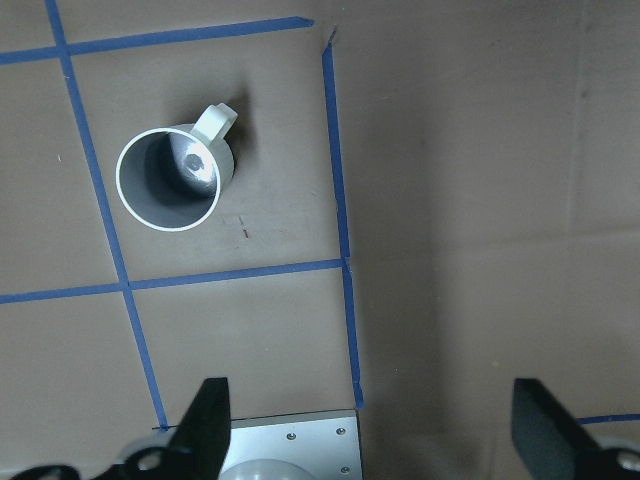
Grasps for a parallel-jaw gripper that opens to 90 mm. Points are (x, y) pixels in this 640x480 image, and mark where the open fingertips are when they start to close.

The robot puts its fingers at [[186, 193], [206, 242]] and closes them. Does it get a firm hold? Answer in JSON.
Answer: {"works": true}

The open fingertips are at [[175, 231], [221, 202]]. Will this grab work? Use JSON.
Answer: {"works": false, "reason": "finger_hits_object"}

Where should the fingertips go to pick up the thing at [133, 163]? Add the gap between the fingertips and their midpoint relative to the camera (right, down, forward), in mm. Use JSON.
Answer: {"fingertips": [[173, 121], [218, 220]], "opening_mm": 89, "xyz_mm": [-106, -59, 393]}

